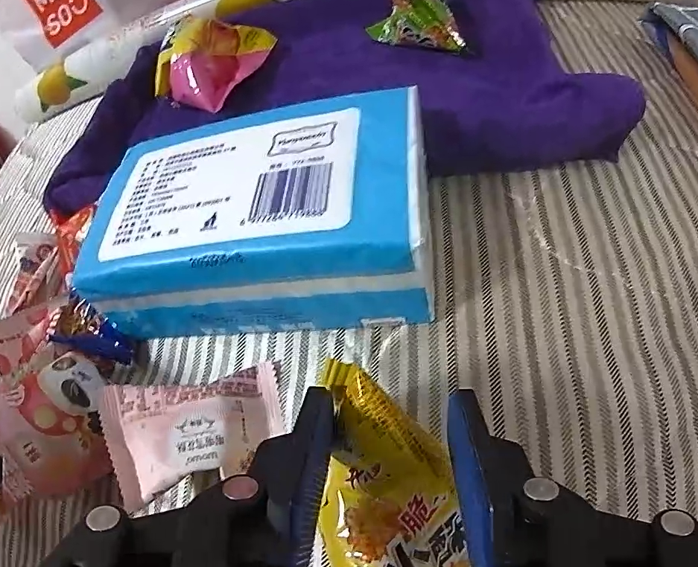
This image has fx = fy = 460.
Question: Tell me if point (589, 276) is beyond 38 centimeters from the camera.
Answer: no

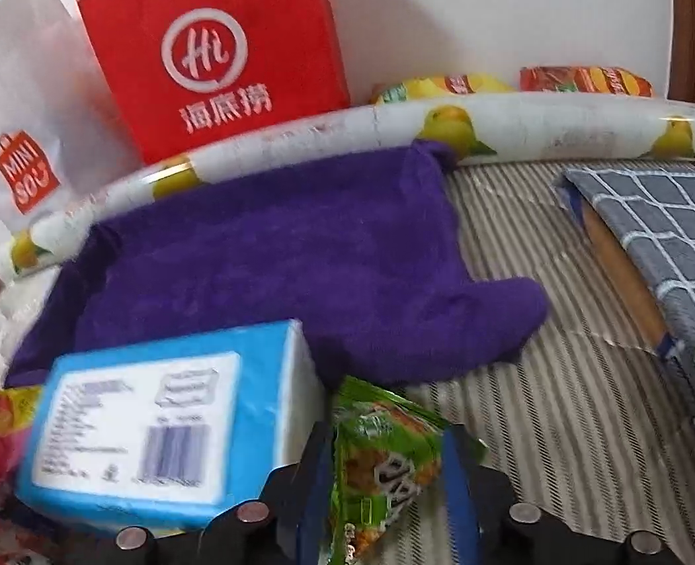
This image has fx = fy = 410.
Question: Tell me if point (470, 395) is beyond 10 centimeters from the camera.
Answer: yes

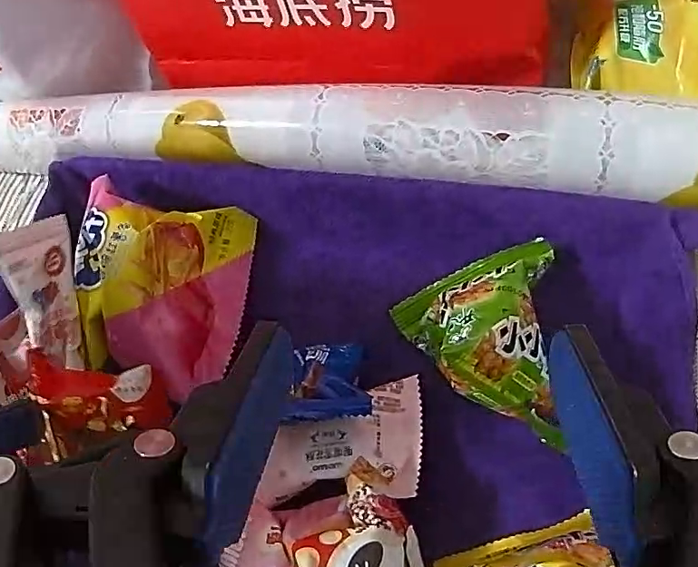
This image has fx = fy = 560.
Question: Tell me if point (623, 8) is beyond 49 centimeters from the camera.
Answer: no

